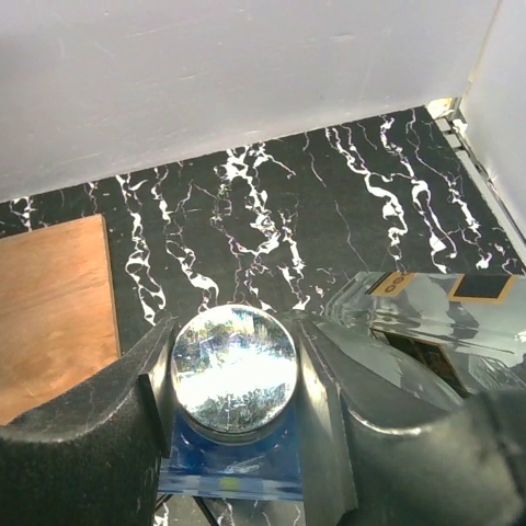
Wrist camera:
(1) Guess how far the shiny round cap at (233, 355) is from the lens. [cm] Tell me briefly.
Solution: The shiny round cap at (233, 355) sits 12.2 cm from the camera.
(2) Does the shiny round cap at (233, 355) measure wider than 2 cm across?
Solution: yes
